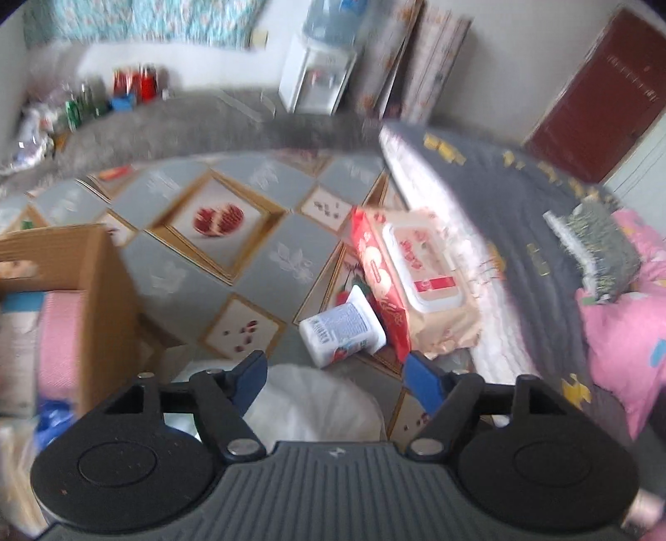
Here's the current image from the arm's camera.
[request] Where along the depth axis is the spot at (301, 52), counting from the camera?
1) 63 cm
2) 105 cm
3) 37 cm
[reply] 2) 105 cm
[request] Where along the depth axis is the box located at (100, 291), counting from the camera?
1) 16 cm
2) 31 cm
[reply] 1) 16 cm
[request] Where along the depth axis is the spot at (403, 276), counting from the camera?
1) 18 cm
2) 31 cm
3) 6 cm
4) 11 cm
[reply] 2) 31 cm
